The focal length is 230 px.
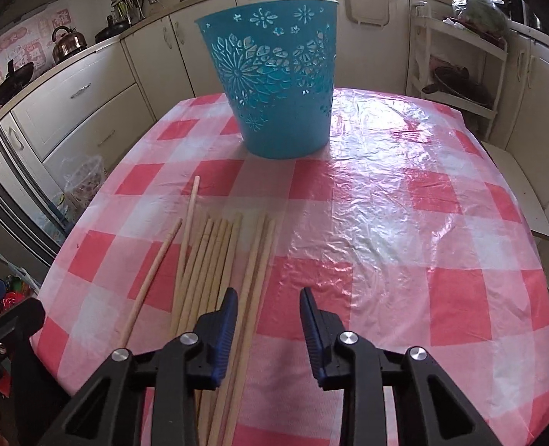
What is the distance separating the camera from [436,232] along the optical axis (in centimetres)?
15.4

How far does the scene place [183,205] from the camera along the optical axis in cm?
21.1

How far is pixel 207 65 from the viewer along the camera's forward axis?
3.200 feet

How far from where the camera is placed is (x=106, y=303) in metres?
0.15

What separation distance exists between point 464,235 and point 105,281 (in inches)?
12.47

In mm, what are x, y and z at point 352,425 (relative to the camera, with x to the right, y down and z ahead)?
(20, 51, 40)

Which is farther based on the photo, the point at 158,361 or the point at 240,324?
the point at 240,324

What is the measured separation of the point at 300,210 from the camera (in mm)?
189

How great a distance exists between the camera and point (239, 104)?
0.20 m

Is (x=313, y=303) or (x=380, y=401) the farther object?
(x=313, y=303)

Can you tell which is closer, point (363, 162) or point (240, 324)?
point (240, 324)

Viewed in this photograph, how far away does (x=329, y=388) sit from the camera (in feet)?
0.21

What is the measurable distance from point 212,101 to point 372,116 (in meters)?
0.28

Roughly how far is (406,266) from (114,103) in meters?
1.49

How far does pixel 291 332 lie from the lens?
0.417 feet

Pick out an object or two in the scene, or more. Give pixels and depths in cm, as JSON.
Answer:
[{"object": "red-and-white checked plastic cloth", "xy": [401, 219], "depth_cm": 16.8}]

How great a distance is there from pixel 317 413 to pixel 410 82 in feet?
3.76

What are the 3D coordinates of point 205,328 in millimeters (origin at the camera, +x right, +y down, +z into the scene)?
(-28, 43, 84)
